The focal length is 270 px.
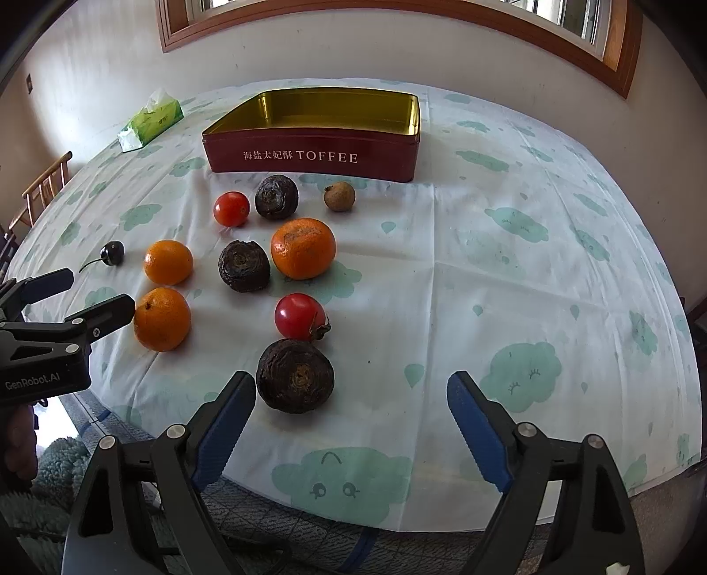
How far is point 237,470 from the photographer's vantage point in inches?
4.46

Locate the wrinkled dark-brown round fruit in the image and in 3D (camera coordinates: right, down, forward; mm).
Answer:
(294, 375), at (-27, 35, 121)

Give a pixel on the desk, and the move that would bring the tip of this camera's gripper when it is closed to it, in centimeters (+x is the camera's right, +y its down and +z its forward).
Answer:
[552, 274], offset (17.2, -5.9, 6.0)

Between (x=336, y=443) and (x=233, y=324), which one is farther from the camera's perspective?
(x=233, y=324)

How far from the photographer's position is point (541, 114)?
49.6 centimetres

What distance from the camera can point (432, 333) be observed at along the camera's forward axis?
16.0 centimetres

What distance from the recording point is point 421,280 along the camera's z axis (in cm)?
18.2

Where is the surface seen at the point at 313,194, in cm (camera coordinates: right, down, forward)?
(-3.6, -9.7, 23.4)

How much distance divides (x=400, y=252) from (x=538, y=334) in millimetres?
119

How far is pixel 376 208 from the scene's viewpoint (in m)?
0.22

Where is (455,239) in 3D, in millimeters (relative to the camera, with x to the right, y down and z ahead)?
(83, -48, 204)

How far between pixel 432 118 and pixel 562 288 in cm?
34.1

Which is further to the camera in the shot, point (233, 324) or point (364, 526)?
point (233, 324)

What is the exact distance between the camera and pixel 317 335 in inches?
5.72

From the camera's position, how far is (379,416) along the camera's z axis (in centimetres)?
13.3

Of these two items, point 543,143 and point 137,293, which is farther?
point 543,143

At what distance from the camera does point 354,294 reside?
175mm

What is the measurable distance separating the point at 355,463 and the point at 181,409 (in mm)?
105

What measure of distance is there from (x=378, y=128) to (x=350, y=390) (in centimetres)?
33.8
